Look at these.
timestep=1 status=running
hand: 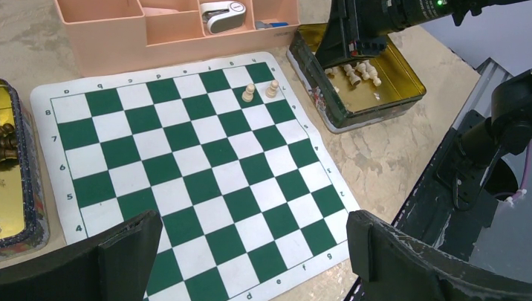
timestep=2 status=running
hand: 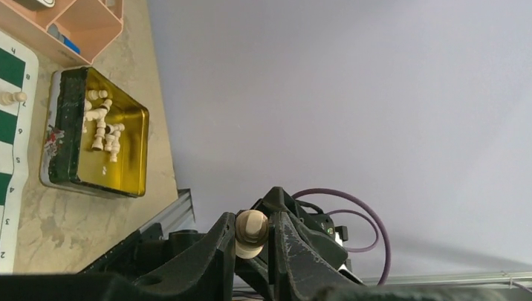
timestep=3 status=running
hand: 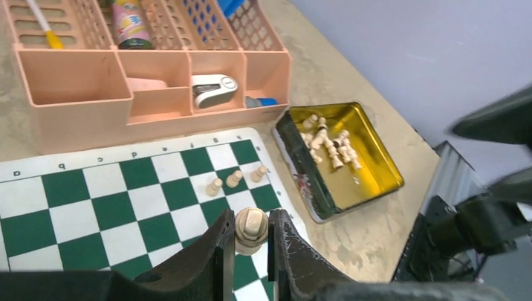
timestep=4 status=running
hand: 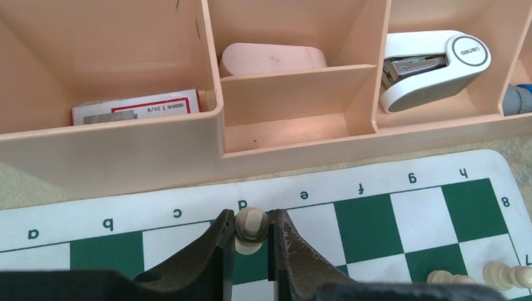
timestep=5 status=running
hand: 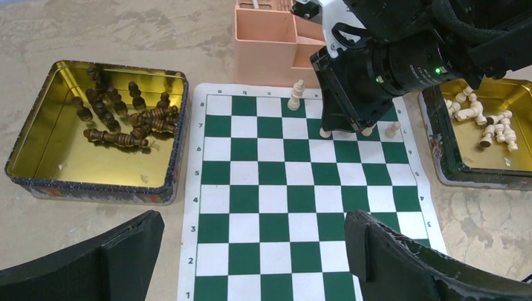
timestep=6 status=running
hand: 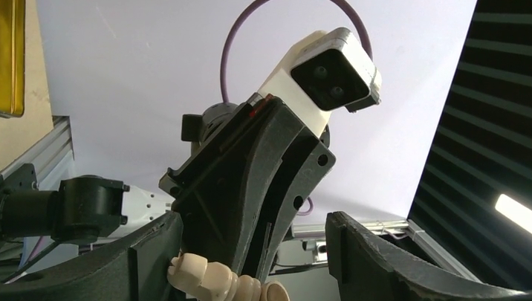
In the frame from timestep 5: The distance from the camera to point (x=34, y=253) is 35.0cm.
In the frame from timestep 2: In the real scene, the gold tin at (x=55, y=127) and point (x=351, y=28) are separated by 63.3cm, point to point.
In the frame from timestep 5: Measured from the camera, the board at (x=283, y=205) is 40.6cm away.
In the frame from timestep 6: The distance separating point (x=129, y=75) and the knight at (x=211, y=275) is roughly 63.5cm.
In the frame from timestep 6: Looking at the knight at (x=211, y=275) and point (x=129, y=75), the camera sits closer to the knight at (x=211, y=275).
